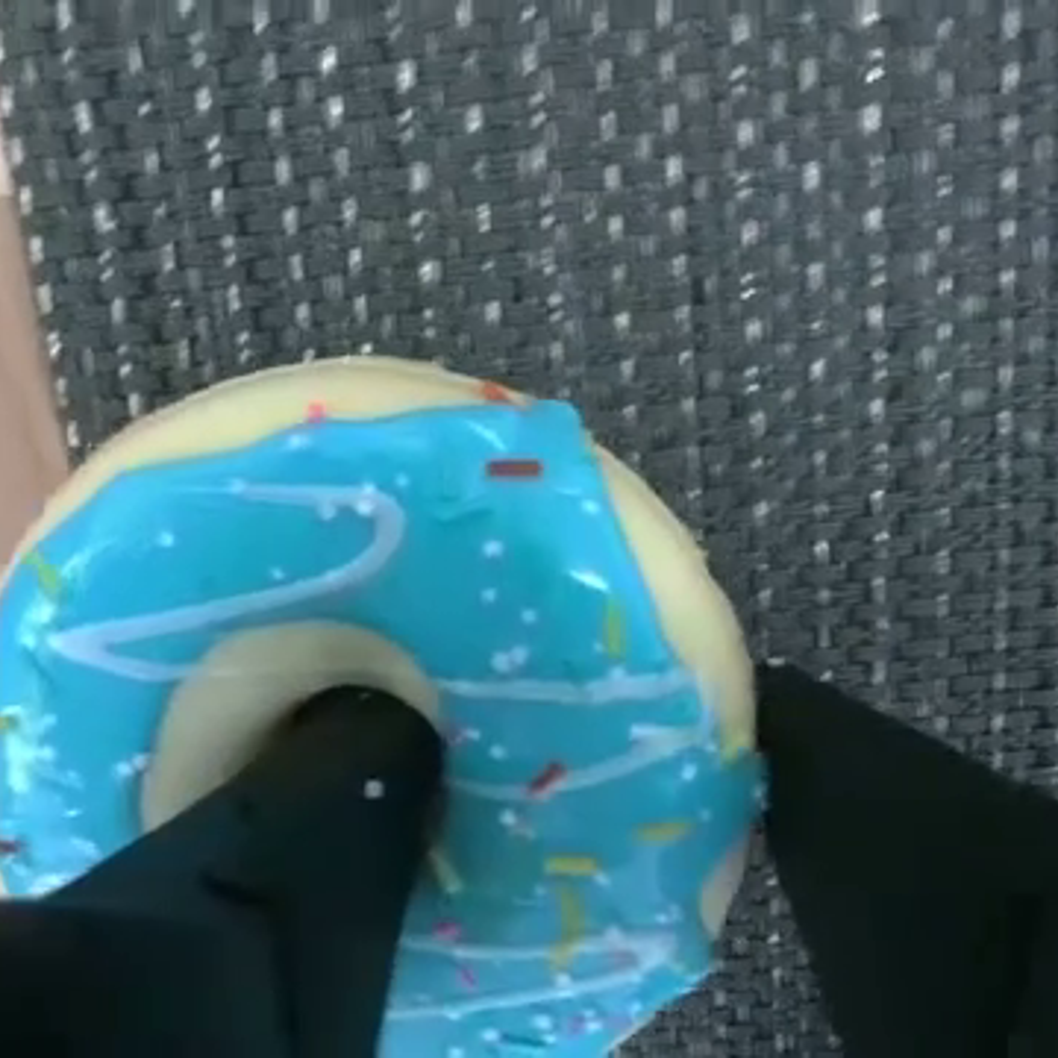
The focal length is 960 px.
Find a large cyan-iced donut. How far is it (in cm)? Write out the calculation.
Pixel: (362, 524)
Endpoints: (19, 559), (748, 832)
Apparent size = √((748 - 19)² + (832 - 559)²) = 778 px
Actual size ≈ 7.0 cm
Distance from the camera = focal length · actual size / apparent size = 960 · 7.0 / 778 = 8.6 cm
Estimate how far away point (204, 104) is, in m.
0.096
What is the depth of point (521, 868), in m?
0.087
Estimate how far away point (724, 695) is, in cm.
8.4
